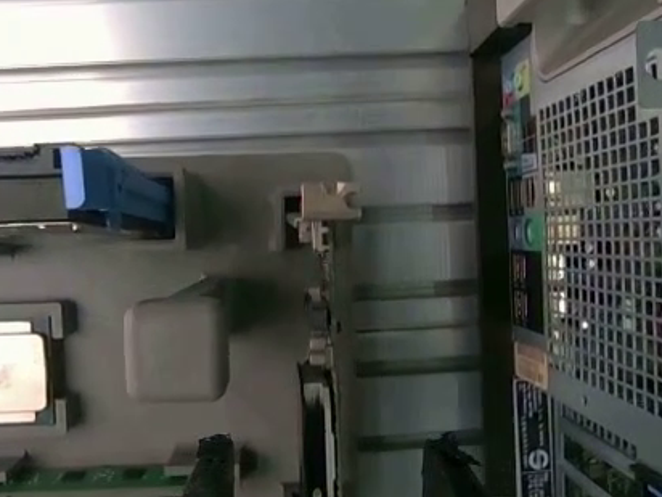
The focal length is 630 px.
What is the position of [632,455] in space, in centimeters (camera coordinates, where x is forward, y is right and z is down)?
(21.7, 10.2, 7.1)

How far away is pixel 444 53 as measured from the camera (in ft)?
1.092

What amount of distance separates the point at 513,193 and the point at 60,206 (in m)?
0.215

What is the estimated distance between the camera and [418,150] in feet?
1.092

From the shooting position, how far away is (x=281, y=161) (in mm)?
322

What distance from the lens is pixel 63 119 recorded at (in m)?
0.320

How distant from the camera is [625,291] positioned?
21.6 cm

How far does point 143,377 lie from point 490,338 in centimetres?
19.3

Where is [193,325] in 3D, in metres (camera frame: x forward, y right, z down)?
(0.180, -0.040, 0.022)

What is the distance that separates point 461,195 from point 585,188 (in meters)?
0.098

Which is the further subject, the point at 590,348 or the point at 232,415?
the point at 232,415

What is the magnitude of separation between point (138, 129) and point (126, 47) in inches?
1.68

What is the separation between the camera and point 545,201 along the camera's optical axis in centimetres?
27.5

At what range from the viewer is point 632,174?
0.686 ft

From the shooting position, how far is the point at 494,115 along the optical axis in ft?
1.033

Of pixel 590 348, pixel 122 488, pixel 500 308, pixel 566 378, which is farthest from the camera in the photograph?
pixel 500 308

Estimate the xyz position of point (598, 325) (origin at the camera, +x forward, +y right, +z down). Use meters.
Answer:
(0.235, 0.098, 0.028)

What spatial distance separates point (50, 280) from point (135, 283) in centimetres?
4.3

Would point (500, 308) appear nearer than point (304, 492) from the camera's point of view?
No

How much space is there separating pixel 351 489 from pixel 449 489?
0.224 m

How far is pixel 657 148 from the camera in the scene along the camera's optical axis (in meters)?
0.197

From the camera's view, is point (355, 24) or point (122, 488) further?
point (355, 24)

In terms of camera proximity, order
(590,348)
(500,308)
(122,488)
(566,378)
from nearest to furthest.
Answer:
(590,348)
(566,378)
(122,488)
(500,308)
